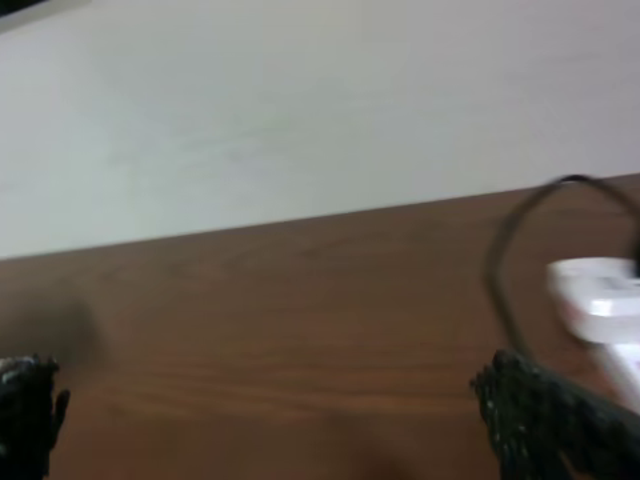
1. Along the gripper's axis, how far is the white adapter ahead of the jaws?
Approx. 173 mm
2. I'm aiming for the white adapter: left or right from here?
Right
